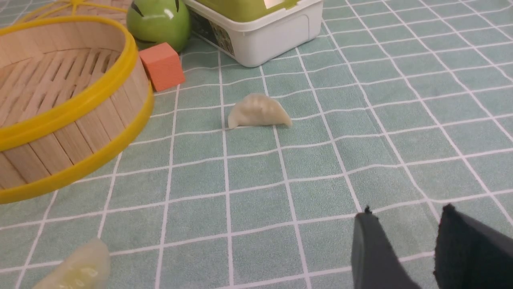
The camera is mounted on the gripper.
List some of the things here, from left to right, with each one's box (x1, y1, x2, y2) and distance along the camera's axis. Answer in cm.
yellow bamboo steamer basket: [0, 16, 154, 204], 37.0 cm
beige dumpling: [33, 238, 111, 289], 22.7 cm
green round fruit: [126, 0, 191, 52], 41.0 cm
orange block: [139, 43, 186, 92], 38.8 cm
white plastic container: [184, 0, 323, 67], 39.6 cm
beige dumpling: [228, 93, 293, 129], 33.4 cm

